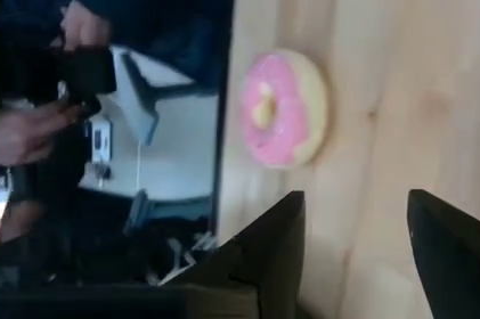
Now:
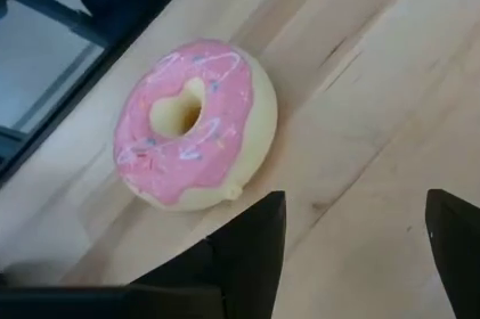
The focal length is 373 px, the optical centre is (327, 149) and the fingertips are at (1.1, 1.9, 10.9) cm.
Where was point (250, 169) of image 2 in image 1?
[320, 118]
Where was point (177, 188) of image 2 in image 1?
[287, 152]
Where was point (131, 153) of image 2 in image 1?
[256, 147]
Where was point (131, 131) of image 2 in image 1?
[250, 134]
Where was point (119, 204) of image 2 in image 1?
[275, 175]
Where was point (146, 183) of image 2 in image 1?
[272, 159]
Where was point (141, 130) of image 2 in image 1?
[255, 131]
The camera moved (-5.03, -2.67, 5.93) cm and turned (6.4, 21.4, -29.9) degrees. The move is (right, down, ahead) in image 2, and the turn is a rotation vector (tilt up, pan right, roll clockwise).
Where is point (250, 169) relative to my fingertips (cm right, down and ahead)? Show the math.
Match in image 1: (320, 118)
Lens distortion: small
Corrected for the turn = (320, 118) rotated by (-6.4, -21.4, 29.9) degrees = (187, 121)
Disparity in x = 187 - 250 = -63 px
Pixels from centre = 187 - 327 = -140 px
Depth = (focal length * move right - pixels from centre * move ahead) / disparity = (373 * (-5.03) - (-140) * 5.93) / (-63) = (-1876.19 - (-830.2)) / (-63) = -1045.99 / (-63) = 16.6 cm
Right of the camera = (x - centre x) * depth / focal length = (250 - 327) * 16.6 / 373 = -3.4 cm
Down from the camera = (y - centre y) * depth / focal length = (169 - 149) * 16.6 / 373 = 0.9 cm
Offset = (right, down, depth) - fingertips = (-3.4, 0.9, 16.6) - (1.1, 1.9, 10.9) = (-4.5, -1.0, 5.7) cm
Between the fingers? no
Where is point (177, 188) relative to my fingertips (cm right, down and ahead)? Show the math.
Match in image 1: (287, 152)
Lens distortion: small
Corrected for the turn = (287, 152) rotated by (-6.4, -21.4, 29.9) degrees = (132, 133)
Disparity in y = 133 - 188 = -55 px
Pixels from centre = 133 - 149 = -16 px
Depth = (focal length * move down - pixels from centre * move ahead) / disparity = (373 * (-2.67) - (-16) * 5.93) / (-55) = (-995.91 - (-94.88)) / (-55) = -901.03 / (-55) = 16.4 cm
Right of the camera = (x - centre x) * depth / focal length = (177 - 327) * 16.4 / 373 = -6.6 cm
Down from the camera = (y - centre y) * depth / focal length = (188 - 149) * 16.4 / 373 = 1.7 cm
Offset = (right, down, depth) - fingertips = (-6.6, 1.7, 16.4) - (1.1, 1.9, 10.9) = (-7.7, -0.2, 5.5) cm
Between the fingers? no
